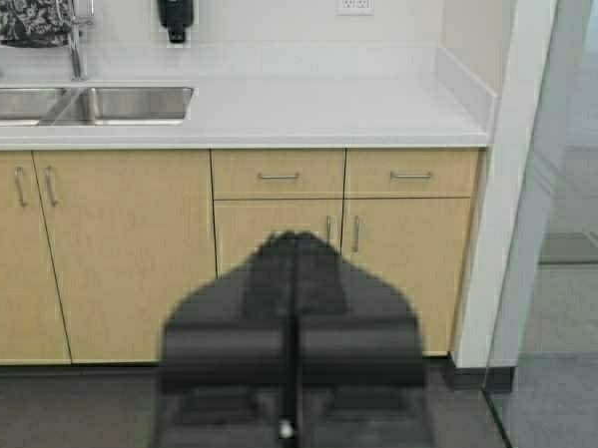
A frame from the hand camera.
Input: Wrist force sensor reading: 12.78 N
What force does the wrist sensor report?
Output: 12.78 N
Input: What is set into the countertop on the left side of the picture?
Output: It is a stainless steel sink.
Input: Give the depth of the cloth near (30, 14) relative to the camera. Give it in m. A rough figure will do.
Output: 1.8
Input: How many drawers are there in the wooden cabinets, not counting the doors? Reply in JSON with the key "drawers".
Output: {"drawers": 2}
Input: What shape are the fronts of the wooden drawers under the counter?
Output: Rectangular
